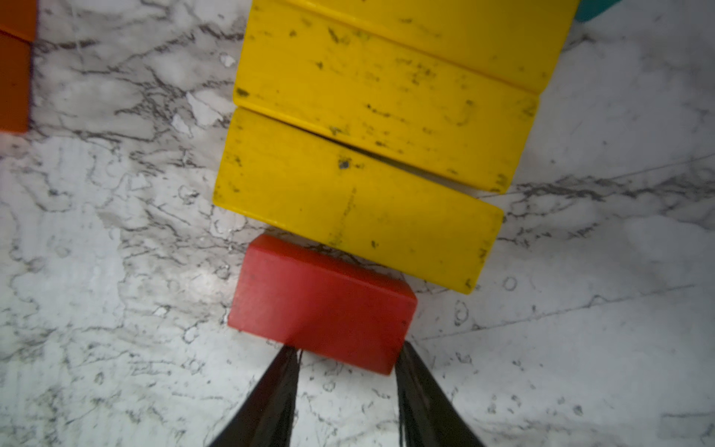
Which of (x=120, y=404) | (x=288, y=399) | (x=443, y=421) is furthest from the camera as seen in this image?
(x=120, y=404)

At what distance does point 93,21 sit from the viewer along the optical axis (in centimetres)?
8.5

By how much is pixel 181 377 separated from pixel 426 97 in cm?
13.9

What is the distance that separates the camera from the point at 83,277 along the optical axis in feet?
0.326

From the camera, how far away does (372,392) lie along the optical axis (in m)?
0.108

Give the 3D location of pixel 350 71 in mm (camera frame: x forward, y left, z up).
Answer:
(75, -1, 40)

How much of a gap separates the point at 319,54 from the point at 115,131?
80 mm

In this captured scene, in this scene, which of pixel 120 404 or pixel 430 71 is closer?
pixel 430 71

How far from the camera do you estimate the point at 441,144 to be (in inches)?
3.07

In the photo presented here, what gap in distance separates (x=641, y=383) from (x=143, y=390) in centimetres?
21.4

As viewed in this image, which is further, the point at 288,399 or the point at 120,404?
the point at 120,404

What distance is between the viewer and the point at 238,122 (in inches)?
2.97

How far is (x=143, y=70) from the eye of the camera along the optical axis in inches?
3.47

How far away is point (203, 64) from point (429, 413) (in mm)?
123

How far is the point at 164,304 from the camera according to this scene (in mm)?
101

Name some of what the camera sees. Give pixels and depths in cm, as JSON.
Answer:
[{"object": "red block", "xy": [321, 306], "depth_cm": 8.6}]

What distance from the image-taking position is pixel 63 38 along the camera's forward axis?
0.086 meters

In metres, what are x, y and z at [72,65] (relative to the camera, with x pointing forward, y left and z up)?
(0.087, 0.097, 0.050)
